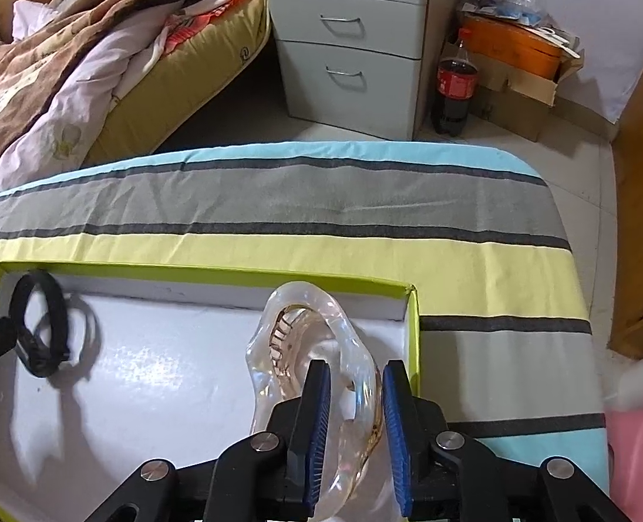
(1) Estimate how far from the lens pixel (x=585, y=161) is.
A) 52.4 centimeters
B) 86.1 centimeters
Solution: B) 86.1 centimeters
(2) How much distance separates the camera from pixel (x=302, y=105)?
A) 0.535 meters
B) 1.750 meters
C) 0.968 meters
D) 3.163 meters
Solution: C) 0.968 meters
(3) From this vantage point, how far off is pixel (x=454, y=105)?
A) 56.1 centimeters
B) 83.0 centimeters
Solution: B) 83.0 centimeters
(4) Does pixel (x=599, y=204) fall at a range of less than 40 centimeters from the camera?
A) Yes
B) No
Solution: B) No
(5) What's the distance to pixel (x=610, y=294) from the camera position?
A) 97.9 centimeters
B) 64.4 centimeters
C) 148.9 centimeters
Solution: B) 64.4 centimeters
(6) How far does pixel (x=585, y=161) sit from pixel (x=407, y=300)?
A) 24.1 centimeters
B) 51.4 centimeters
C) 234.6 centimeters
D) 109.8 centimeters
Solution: D) 109.8 centimeters
